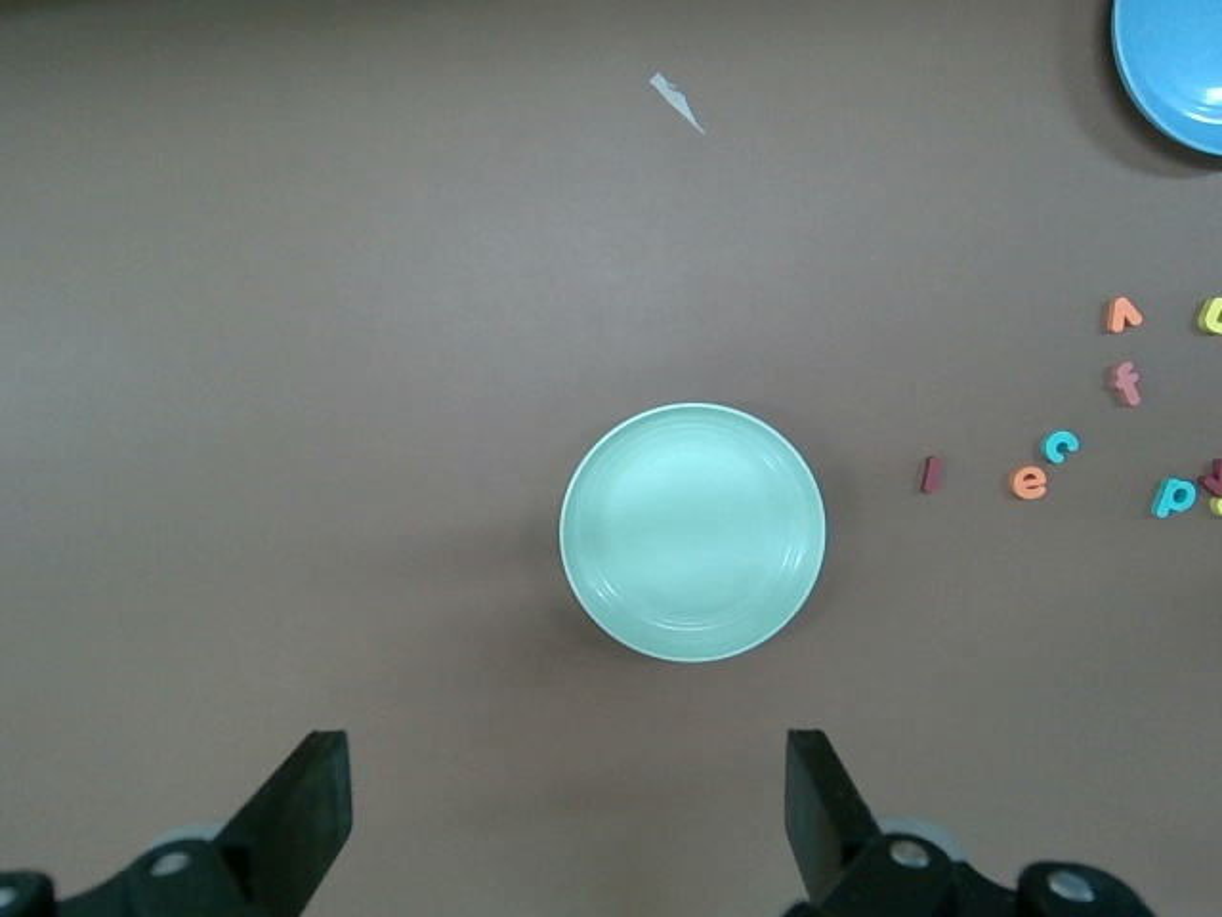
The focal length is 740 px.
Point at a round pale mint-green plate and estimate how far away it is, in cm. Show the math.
Pixel: (694, 530)
Opposite edges: (560, 533), (823, 533)
Size in pixels = 823 - 560 = 263 px
True size ~ 19.7 cm
Distance = focal length * true size / size in pixels = 740 * 19.7 / 263 = 55.4 cm
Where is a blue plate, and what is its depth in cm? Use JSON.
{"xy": [1165, 39], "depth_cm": 51.9}
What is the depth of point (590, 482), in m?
0.56
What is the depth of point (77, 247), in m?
0.55
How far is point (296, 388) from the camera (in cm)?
56.5
